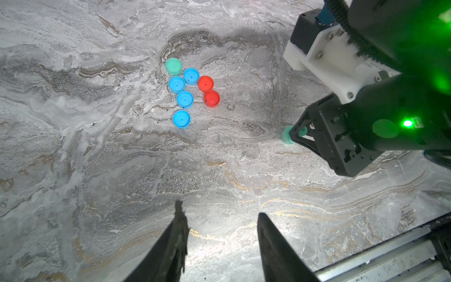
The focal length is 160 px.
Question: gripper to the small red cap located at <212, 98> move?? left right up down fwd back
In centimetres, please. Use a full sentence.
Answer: The arm brings its fingertips to the small red cap located at <212, 98> by translating the gripper 1.6 cm left, 1.9 cm up and 19.1 cm forward.

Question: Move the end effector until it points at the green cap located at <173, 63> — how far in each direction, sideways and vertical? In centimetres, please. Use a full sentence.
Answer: Lining the jaws up with the green cap located at <173, 63> requires a translation of 8.1 cm left and 6.6 cm up.

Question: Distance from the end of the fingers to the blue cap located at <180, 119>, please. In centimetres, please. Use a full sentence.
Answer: Distance from the claw tips to the blue cap located at <180, 119> is estimated at 17.5 cm.

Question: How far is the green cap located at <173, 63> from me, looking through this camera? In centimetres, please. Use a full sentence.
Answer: From the viewpoint of this photo, the green cap located at <173, 63> is 26.3 cm away.

